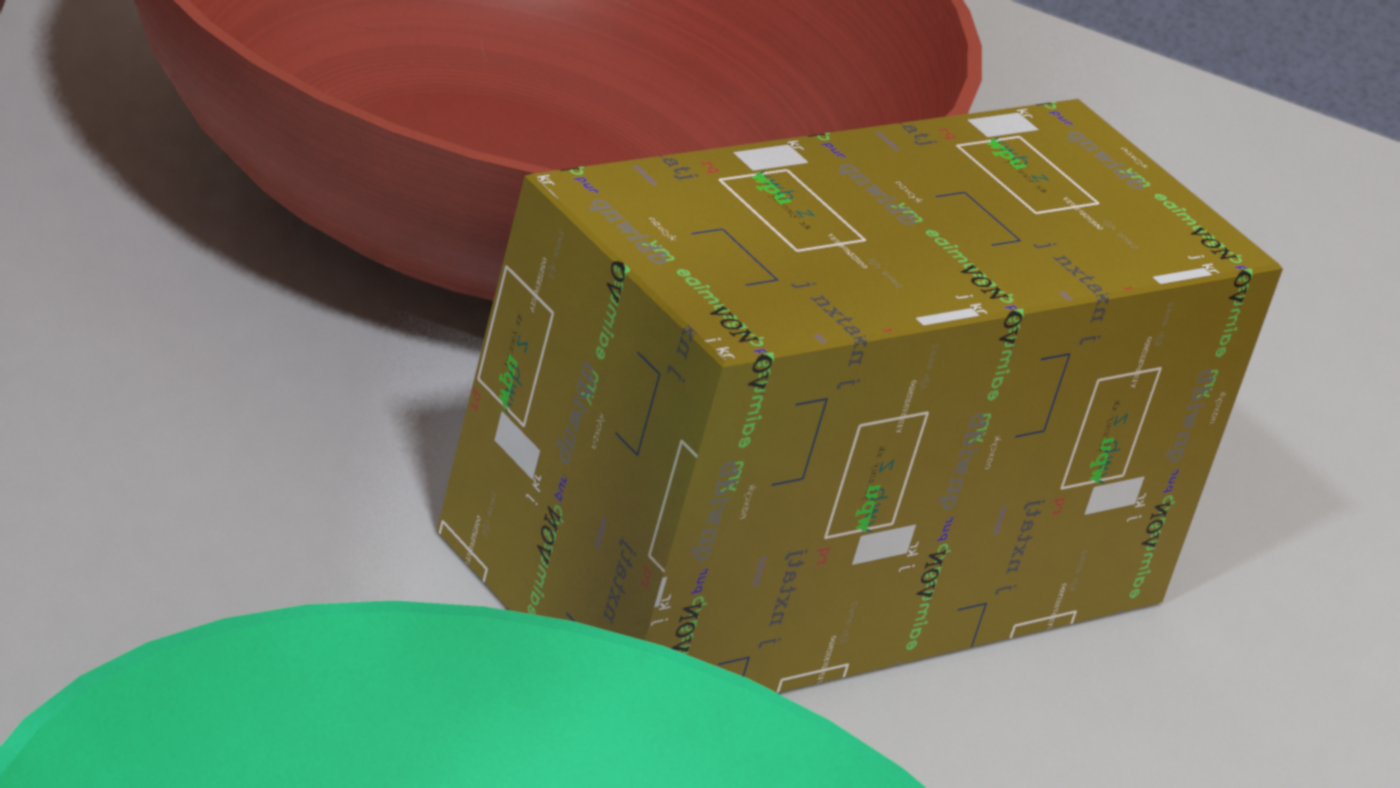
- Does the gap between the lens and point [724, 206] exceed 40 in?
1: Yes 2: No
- 2
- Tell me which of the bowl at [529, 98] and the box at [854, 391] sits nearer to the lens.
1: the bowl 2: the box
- 2
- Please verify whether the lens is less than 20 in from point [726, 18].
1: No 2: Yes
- 1
